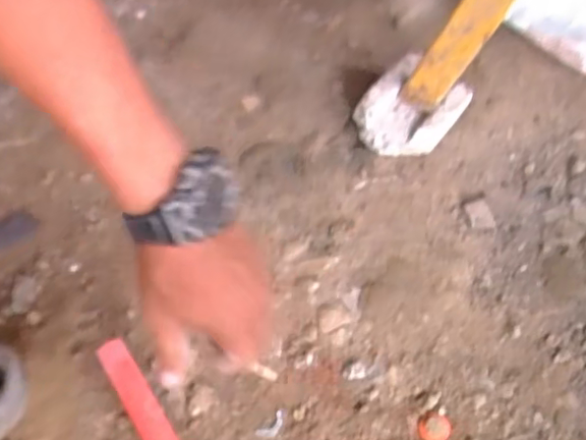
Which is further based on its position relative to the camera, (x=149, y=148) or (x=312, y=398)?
(x=312, y=398)

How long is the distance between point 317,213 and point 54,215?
31.4 centimetres

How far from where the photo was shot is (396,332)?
64.7cm

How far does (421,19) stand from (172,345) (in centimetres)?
67.8

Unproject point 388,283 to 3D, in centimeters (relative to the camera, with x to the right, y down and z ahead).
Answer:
(10.4, 6.9, 67.0)

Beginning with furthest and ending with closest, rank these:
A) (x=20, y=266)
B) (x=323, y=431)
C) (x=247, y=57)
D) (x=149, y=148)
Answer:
(x=247, y=57)
(x=20, y=266)
(x=323, y=431)
(x=149, y=148)

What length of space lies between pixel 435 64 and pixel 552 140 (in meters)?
0.22

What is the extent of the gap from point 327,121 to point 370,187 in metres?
0.12

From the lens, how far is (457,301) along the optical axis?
0.67 metres

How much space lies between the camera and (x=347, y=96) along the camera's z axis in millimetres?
836

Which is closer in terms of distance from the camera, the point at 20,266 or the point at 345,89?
the point at 20,266

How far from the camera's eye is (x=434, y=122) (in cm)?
73.8

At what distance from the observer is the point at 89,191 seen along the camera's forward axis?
28.84 inches

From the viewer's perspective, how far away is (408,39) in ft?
2.90

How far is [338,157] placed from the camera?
76.2cm

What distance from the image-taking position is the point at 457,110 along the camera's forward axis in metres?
0.76

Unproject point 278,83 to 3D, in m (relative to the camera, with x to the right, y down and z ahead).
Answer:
(-0.021, -0.191, 0.857)

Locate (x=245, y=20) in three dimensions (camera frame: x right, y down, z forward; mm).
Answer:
(-75, -313, 967)

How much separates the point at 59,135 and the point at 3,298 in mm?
223

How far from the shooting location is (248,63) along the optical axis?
2.876ft

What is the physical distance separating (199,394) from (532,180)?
481 millimetres

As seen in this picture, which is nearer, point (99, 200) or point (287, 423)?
point (287, 423)

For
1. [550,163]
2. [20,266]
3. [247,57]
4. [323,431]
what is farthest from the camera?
[247,57]
